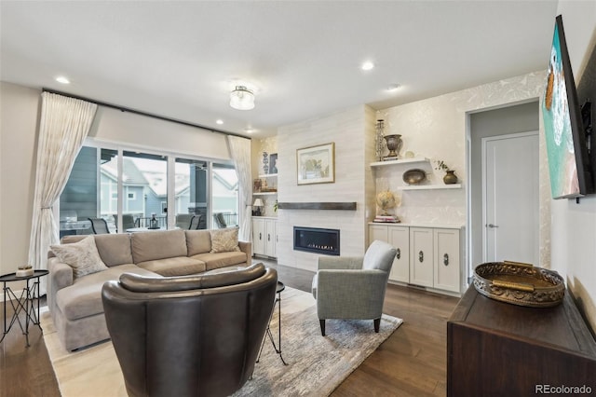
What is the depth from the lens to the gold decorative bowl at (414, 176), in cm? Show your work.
Edges: (402, 176), (426, 176)
Physical size across the line of sight ≈ 37.2 cm
Apparent size = 426 - 402 = 24 px
Focal length ≈ 270 px
Depth = focal length * physical size / apparent size = 270 * 37.2 / 24 = 418.5 cm
